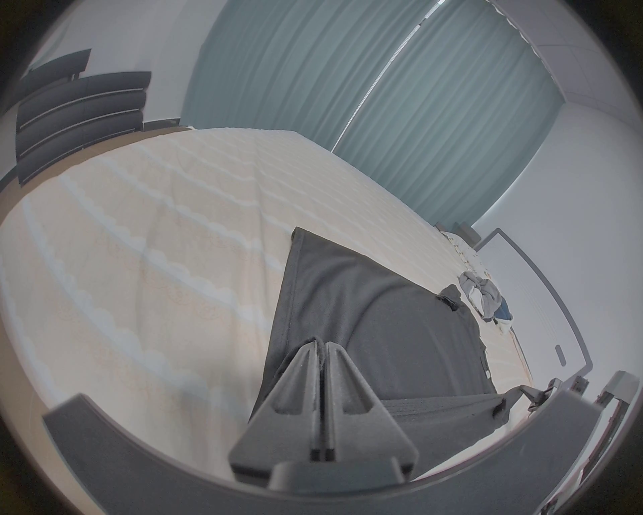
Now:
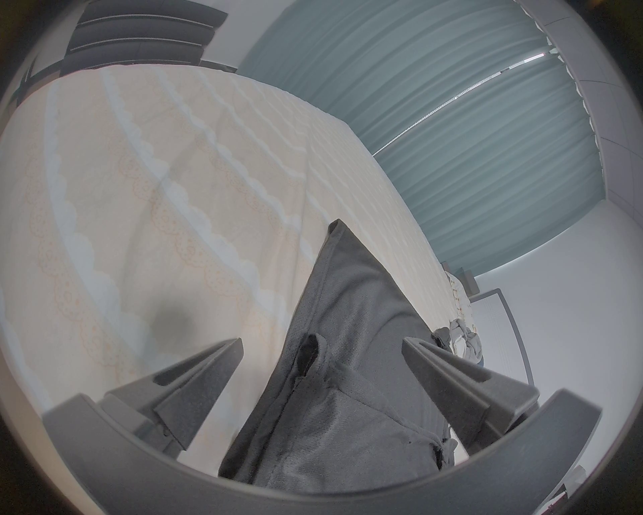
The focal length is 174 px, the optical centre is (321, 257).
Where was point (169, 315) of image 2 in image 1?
[176, 343]
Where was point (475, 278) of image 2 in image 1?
[472, 226]
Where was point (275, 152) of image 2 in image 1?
[227, 191]
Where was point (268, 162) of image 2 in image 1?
[222, 203]
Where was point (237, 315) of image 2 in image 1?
[225, 330]
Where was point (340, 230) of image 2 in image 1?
[299, 235]
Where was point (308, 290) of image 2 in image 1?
[282, 295]
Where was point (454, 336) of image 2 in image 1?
[466, 289]
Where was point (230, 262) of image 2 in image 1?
[210, 293]
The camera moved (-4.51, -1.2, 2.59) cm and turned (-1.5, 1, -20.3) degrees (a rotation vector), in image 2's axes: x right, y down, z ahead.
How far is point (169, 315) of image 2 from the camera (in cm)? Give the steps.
Same point in image 1: (176, 343)
Lens distortion: too large to triangulate
Depth ~ 7.6 cm
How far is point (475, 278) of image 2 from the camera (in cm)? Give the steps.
Same point in image 1: (472, 226)
Lens distortion: too large to triangulate
Depth ~ 154.0 cm
